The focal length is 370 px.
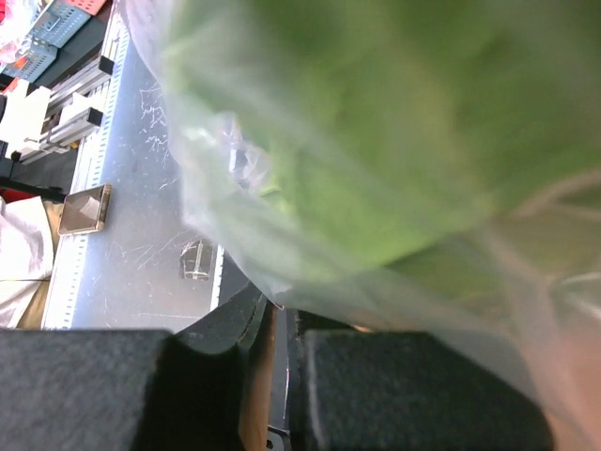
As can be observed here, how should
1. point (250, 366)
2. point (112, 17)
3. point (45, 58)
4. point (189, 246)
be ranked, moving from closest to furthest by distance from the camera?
point (250, 366) → point (189, 246) → point (112, 17) → point (45, 58)

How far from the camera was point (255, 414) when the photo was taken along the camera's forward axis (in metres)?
0.093

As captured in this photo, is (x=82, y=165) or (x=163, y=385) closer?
(x=163, y=385)

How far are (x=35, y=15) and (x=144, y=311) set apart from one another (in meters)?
0.953

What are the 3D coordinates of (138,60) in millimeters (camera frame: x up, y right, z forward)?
(290, -285, 647)

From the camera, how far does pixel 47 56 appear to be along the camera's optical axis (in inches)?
41.17

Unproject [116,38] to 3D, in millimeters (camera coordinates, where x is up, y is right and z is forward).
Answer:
(378, -372, 743)

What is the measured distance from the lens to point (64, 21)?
0.944 m

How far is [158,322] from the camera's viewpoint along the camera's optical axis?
0.439m

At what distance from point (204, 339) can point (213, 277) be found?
33.5cm

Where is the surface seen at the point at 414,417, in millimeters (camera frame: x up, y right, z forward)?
(-16, 9, 29)

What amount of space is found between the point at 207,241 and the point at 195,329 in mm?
345

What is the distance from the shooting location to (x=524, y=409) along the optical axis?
0.030m

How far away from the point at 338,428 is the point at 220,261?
377mm

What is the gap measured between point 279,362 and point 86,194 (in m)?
0.488

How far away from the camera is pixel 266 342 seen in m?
0.119

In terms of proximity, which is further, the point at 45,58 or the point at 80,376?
the point at 45,58

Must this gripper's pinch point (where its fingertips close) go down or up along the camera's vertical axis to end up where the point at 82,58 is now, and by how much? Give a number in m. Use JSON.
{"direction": "up", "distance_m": 0.436}

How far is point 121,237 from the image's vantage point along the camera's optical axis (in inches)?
21.28

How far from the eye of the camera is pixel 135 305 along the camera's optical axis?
1.569ft

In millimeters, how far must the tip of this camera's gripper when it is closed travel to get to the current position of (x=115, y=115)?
635

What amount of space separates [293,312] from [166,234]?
1.352ft

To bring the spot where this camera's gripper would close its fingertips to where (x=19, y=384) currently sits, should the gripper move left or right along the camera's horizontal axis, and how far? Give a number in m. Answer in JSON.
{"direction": "left", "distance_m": 0.017}

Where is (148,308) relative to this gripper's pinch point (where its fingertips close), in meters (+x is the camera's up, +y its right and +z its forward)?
(-0.088, -0.181, 0.308)

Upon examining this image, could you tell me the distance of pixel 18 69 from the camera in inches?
43.00

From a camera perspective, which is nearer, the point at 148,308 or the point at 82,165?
the point at 148,308

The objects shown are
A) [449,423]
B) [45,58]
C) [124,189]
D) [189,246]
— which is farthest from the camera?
[45,58]
